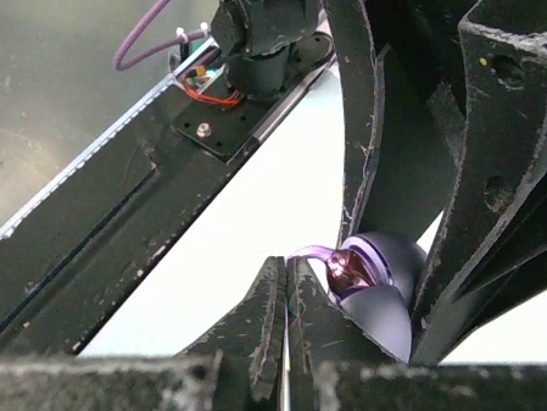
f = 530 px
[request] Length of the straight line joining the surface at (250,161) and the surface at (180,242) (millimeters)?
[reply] As the crow flies, the surface at (250,161) to the surface at (180,242) is 107 mm.
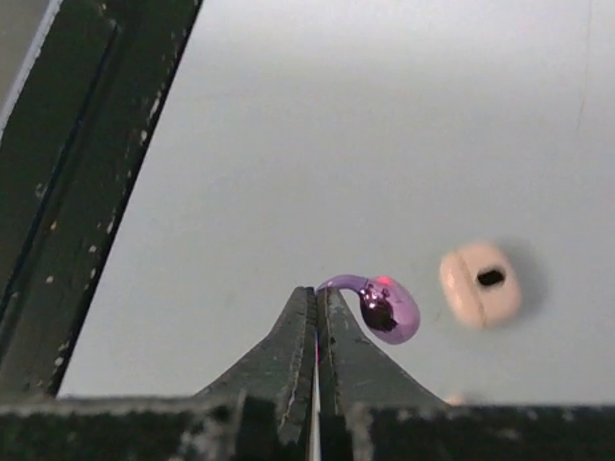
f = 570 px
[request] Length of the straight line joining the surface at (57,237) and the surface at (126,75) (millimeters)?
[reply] As the crow flies, the surface at (57,237) to the surface at (126,75) is 141 mm.
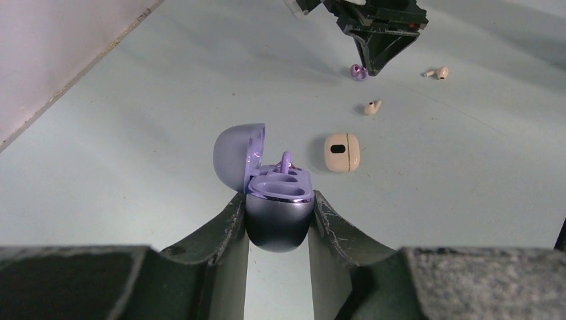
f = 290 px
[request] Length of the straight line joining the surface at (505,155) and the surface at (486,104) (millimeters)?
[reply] As the crow flies, the surface at (505,155) to the surface at (486,104) is 79 mm.
